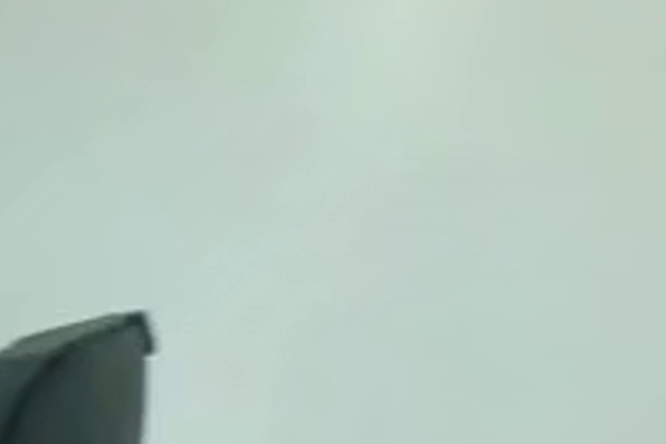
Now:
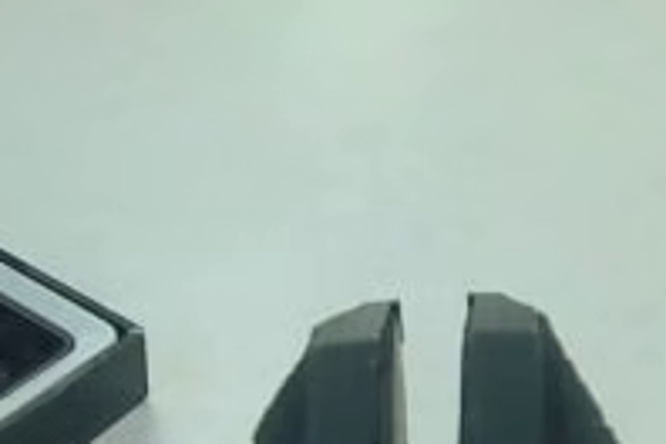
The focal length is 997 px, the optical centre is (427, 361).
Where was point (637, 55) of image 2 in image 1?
[653, 240]
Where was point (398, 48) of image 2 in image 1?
[402, 202]
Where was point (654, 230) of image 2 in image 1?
out of view
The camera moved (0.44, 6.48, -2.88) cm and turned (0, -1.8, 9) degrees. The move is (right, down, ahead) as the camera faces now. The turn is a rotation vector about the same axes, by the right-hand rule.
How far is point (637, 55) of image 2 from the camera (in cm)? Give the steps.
Match in image 1: (653, 240)
Lens distortion: small
Without the rotation = (653, 240) rotated by (0, 1.8, -9) degrees = (664, 203)
Shift in y = 203 − 55 = 148 px
Pixels from centre = 203 − 361 = -158 px
Depth = (focal length × move down − pixels from centre × move ahead) ÷ shift = (997 × 6.48 − (-158) × (-2.88)) ÷ 148 = (6460.56 − 455.04) ÷ 148 = 6005.52 ÷ 148 = 40.6 cm
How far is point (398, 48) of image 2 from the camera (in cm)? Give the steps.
Match in image 1: (402, 202)
Lens distortion: small
Without the rotation = (402, 202) rotated by (0, 1.8, -9) degrees = (409, 206)
Shift in y = 206 − 48 = 158 px
Pixels from centre = 206 − 361 = -155 px
Depth = (focal length × move down − pixels from centre × move ahead) ÷ shift = (997 × 6.48 − (-155) × (-2.88)) ÷ 158 = (6460.56 − 446.4) ÷ 158 = 6014.16 ÷ 158 = 38.1 cm
